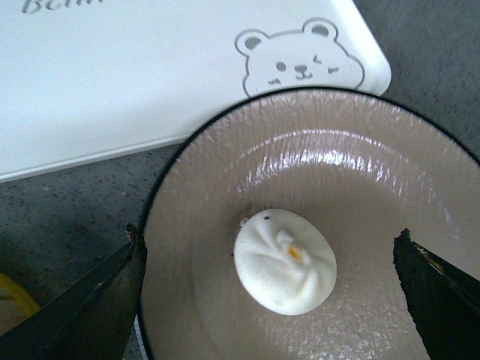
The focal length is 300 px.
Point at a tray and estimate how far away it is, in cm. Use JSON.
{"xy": [151, 83], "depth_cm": 25.2}
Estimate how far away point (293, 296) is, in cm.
15.2
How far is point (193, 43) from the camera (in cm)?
27.4
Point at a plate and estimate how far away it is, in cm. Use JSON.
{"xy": [352, 150], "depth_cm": 19.5}
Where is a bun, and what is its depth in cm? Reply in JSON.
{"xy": [285, 261], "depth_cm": 15.6}
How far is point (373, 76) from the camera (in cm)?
25.5
